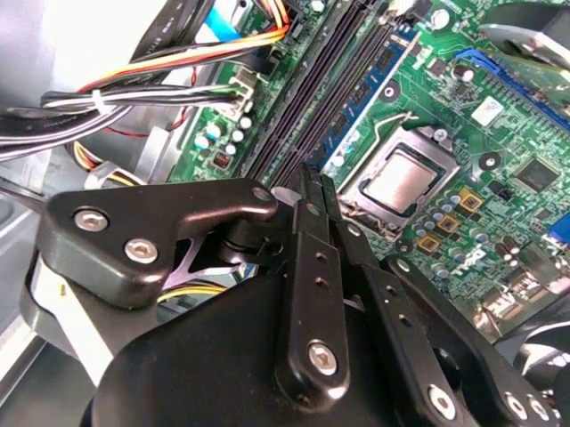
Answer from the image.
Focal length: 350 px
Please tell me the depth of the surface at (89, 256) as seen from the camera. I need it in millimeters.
68 millimeters
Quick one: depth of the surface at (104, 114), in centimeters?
14.5 centimeters
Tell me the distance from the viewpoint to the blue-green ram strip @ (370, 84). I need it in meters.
0.174 meters
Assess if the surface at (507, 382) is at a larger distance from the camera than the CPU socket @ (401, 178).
No
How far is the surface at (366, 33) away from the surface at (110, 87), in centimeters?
11.7 centimeters
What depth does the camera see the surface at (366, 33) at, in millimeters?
167 millimeters
